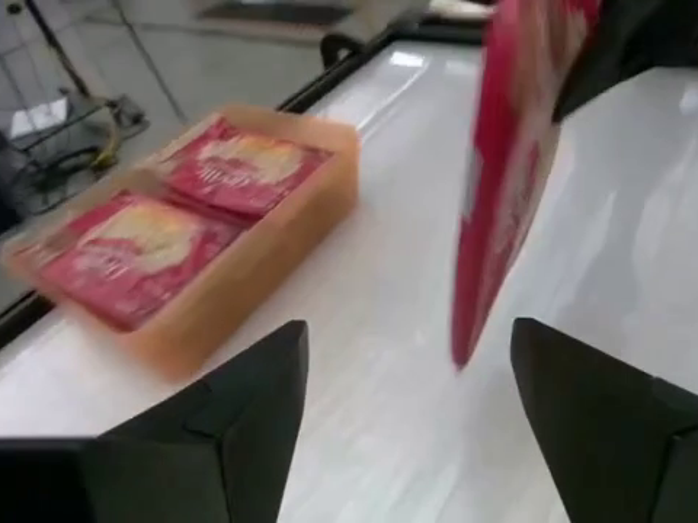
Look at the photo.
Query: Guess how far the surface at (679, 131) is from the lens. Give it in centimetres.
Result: 43.6 cm
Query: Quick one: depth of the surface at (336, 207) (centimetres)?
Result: 42.0 cm
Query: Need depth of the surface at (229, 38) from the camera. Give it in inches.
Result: 140.9 in
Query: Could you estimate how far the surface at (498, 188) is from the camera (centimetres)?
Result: 14.7 cm
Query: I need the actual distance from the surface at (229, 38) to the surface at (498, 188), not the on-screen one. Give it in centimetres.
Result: 392.5 cm
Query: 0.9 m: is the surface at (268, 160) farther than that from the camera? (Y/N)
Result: N
